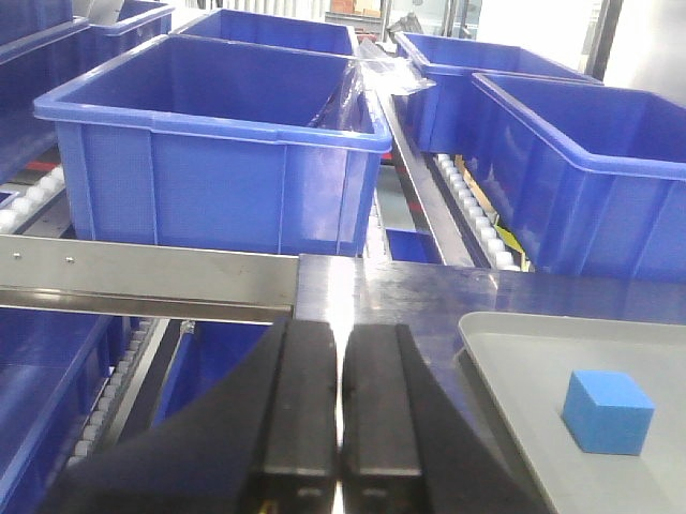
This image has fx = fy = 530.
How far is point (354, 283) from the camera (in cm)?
51.9
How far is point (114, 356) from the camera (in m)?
1.166
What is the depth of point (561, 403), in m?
0.364
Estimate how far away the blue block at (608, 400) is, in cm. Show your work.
Physical size ~ 4.8 cm
Edges: (605, 453), (611, 372)
Size in the image = sqrt((611 - 605)**2 + (453 - 372)**2) = 81 px
Depth = focal length * physical size / size in the image = 530 * 4.8 / 81 = 31.4 cm
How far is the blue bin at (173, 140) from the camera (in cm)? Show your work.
Physical size ~ 31.8 cm
Edges: (58, 132), (380, 155)
Size in the image = sqrt((380 - 58)**2 + (155 - 132)**2) = 323 px
Depth = focal length * physical size / size in the image = 530 * 31.8 / 323 = 52.2 cm
